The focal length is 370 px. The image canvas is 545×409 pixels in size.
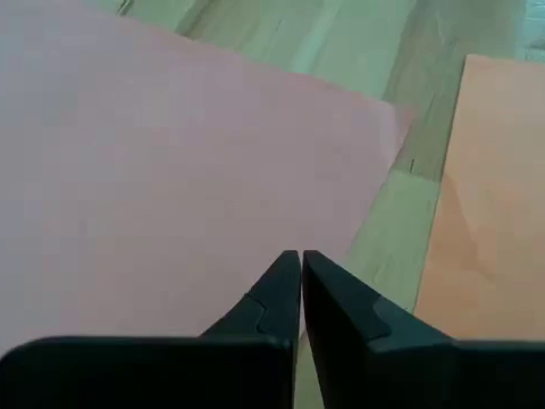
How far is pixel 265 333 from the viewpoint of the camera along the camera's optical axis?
6.1 centimetres

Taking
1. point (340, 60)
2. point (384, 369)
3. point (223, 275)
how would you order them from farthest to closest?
point (340, 60) > point (223, 275) > point (384, 369)

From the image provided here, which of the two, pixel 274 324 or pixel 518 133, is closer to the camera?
pixel 274 324

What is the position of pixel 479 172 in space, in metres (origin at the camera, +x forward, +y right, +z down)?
(0.149, 0.083, -0.013)

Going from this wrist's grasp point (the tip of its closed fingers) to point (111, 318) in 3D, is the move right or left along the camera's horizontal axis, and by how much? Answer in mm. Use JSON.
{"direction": "left", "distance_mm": 69}

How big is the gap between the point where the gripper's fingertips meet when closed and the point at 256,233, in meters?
0.043

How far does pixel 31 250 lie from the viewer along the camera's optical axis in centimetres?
15.7

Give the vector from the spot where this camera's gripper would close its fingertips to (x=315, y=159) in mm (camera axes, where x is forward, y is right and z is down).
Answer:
(52, 11, -40)

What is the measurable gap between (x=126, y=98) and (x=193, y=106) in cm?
3.9

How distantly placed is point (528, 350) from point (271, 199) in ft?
0.404

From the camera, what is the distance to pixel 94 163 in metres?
0.176

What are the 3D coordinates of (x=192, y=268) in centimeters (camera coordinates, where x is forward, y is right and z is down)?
(14.5, -3.2, 2.5)

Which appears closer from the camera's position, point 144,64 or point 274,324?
point 274,324

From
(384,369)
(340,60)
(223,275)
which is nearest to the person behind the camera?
(384,369)

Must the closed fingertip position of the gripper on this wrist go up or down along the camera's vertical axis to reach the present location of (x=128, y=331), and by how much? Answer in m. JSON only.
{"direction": "down", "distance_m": 0.028}

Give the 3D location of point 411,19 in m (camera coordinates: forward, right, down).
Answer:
(0.195, 0.073, -0.097)

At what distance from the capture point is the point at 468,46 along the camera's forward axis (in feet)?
0.595

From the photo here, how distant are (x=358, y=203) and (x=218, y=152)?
0.067 metres

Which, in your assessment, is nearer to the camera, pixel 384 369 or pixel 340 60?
pixel 384 369

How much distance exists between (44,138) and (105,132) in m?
0.034

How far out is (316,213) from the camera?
150mm

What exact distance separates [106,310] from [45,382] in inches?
4.63

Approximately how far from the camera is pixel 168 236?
15.3 centimetres

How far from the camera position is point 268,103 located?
18.0 cm

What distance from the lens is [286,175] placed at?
15.9 cm

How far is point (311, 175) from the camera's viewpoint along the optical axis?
6.22 inches

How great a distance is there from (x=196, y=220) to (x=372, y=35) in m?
0.132
